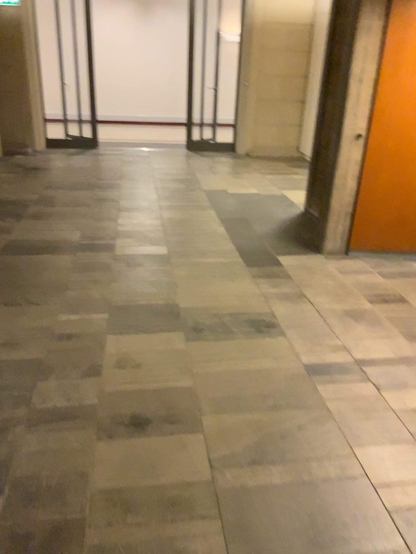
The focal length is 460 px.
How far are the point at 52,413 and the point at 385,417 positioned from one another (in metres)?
1.52

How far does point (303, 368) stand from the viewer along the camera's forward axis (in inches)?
97.8

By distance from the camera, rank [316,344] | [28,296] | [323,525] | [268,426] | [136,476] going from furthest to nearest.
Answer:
[28,296]
[316,344]
[268,426]
[136,476]
[323,525]

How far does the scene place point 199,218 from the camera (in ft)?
15.8

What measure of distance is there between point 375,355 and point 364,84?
2012 millimetres

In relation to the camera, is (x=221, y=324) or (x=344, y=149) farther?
(x=344, y=149)

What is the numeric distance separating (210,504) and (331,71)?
4.28 m

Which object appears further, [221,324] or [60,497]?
[221,324]

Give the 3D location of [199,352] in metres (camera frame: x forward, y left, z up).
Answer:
(2.56, 0.04, -0.45)

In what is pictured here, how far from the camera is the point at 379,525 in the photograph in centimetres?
162

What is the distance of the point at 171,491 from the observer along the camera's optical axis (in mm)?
1711

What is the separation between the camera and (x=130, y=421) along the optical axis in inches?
79.9

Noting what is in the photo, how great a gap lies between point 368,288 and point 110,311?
75.1 inches

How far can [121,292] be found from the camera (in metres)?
3.20

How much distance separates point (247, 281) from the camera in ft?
11.4

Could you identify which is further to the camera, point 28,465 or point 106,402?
point 106,402

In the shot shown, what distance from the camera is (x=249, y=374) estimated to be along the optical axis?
2.41 metres

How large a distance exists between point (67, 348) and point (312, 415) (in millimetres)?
1332

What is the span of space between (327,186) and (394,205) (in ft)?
3.43

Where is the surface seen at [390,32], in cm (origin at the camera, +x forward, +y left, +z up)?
(330, -130, 170)

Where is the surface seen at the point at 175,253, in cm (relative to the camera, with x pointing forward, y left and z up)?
(391, 27, 15)

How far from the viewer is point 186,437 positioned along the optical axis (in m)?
1.96

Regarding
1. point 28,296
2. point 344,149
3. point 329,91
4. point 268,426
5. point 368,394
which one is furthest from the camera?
point 329,91
